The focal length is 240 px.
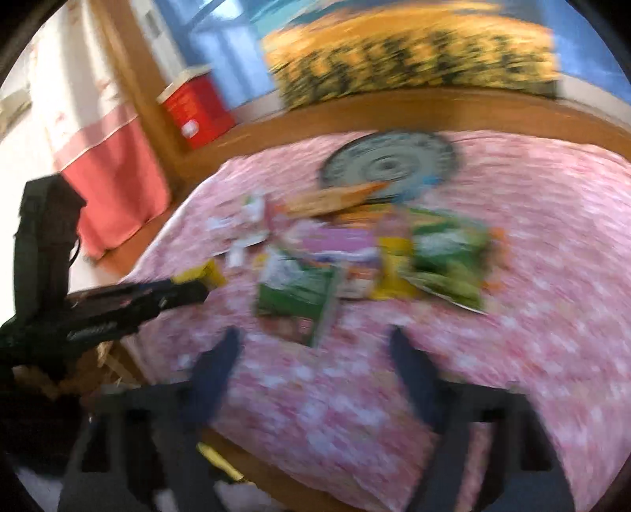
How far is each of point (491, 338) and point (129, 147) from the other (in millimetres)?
840

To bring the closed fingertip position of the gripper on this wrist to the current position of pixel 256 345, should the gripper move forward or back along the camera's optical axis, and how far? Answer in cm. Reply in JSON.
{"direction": "forward", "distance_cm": 3.1}

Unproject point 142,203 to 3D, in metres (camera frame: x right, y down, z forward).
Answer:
(-0.528, -0.184, 0.582)

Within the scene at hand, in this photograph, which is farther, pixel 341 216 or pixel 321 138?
pixel 321 138

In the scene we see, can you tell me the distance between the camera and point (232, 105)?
21.26 inches

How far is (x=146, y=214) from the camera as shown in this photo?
60.4cm

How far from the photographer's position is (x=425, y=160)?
0.832 feet

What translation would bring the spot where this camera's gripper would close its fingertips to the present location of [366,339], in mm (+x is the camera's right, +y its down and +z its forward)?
(29, 10, 12)

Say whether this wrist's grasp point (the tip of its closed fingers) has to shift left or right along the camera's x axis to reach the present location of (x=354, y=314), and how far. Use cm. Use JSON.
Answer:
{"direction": "right", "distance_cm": 2.4}

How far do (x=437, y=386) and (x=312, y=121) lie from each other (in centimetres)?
39.3

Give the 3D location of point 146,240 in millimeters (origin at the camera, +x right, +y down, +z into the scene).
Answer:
(-464, -64, 543)

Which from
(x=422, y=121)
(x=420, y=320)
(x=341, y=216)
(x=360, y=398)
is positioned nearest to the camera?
(x=360, y=398)

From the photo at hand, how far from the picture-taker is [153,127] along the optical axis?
19.67 inches

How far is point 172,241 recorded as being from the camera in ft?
1.071

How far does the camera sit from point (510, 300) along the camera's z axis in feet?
0.389

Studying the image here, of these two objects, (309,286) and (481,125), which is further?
(481,125)

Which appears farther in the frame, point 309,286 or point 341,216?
point 341,216

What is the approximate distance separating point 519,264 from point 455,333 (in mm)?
76

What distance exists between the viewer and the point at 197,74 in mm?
415

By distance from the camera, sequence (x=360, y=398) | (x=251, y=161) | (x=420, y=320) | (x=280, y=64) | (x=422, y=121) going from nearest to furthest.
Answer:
(x=360, y=398), (x=420, y=320), (x=422, y=121), (x=280, y=64), (x=251, y=161)

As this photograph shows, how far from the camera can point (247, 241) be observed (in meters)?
0.232

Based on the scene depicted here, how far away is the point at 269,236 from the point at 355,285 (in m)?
0.120

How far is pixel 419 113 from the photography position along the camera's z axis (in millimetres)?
262

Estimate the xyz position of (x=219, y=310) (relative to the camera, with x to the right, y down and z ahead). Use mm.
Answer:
(-85, 41, 198)

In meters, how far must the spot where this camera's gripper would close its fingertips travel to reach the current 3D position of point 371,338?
0.035

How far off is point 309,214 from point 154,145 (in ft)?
2.227

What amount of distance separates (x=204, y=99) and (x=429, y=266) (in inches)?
25.60
